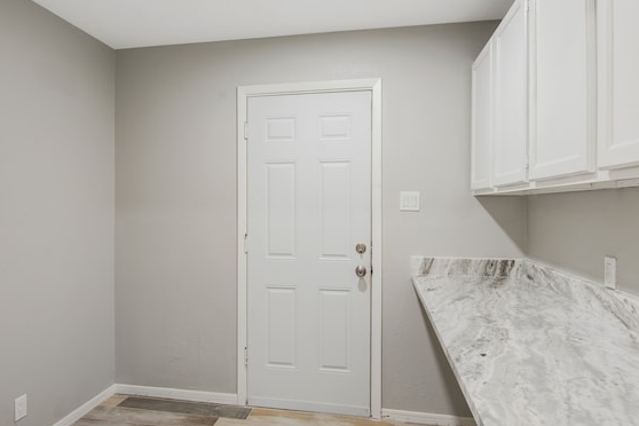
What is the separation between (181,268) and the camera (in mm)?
2709

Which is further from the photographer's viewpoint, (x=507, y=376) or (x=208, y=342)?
(x=208, y=342)

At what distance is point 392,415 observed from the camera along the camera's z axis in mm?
2460

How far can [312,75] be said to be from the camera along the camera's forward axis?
102 inches

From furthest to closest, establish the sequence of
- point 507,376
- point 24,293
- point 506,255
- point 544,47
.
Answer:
point 506,255 → point 24,293 → point 544,47 → point 507,376

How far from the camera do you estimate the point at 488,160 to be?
2056 millimetres

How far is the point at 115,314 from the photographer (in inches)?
109

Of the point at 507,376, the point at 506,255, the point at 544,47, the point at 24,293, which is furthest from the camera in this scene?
the point at 506,255

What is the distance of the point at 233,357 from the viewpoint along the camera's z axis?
2650mm

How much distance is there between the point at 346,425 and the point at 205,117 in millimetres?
2234

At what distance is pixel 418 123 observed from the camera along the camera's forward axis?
2497mm

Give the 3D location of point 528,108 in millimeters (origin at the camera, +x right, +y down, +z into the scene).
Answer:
(809, -406, 1539)

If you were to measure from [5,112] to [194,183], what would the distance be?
1.09 m

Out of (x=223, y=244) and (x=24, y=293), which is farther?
(x=223, y=244)

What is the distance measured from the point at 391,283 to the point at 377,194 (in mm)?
584

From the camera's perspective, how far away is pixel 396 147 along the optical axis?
2508mm

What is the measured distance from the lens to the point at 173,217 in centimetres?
272

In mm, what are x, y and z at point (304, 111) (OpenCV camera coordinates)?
(-106, -675, 2600)

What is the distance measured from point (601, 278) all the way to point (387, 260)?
3.75 ft

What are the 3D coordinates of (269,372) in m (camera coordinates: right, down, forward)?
(-0.34, 1.10, 2.61)

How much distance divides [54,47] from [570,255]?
9.96ft

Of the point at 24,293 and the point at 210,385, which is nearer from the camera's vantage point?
the point at 24,293

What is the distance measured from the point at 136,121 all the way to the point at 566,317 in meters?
2.82
